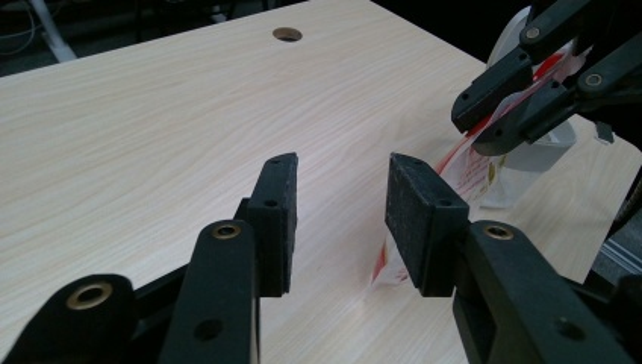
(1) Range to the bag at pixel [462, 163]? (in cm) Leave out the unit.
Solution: 18.4
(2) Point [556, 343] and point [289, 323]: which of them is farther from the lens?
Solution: point [289, 323]
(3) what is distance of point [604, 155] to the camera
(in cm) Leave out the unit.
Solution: 45.8
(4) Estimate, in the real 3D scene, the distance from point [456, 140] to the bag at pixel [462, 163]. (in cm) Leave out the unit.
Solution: 27.0
